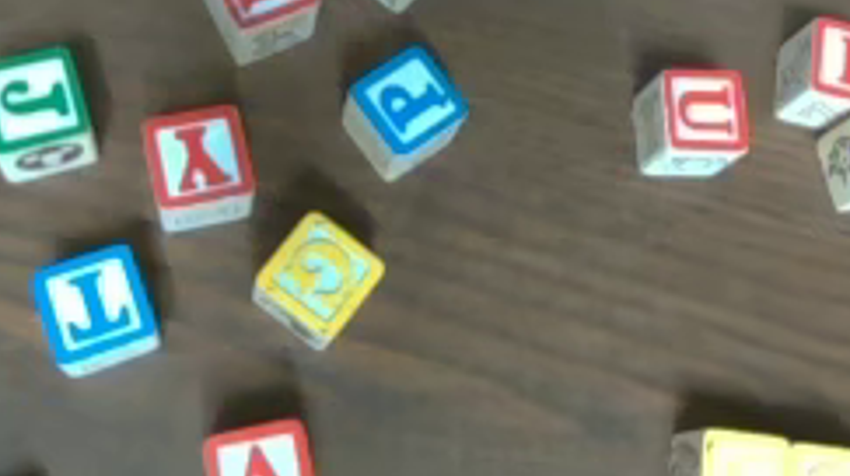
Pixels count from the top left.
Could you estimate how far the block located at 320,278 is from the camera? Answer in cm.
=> approx. 35.4 cm
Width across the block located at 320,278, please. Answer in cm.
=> approx. 3.1 cm
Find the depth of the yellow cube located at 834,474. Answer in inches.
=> approx. 14.6 in
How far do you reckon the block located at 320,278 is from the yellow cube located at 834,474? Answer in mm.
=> approx. 179 mm
